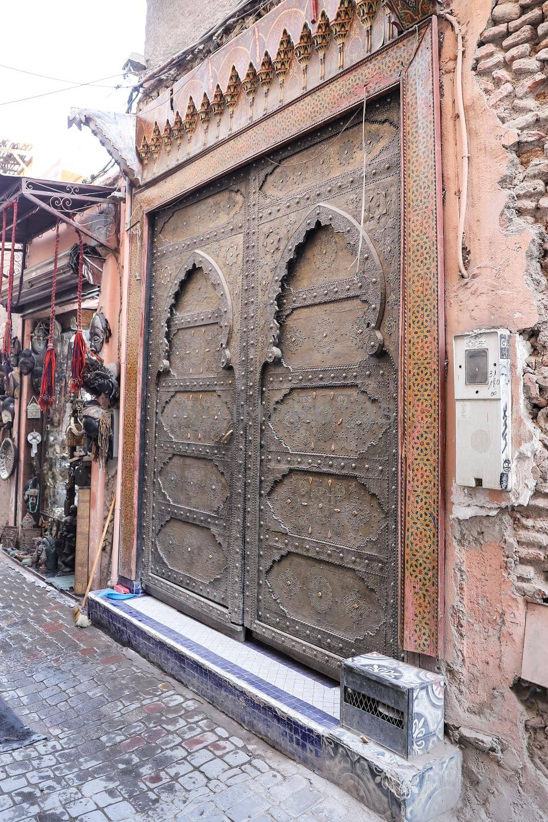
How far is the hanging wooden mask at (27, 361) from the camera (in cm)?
776.2
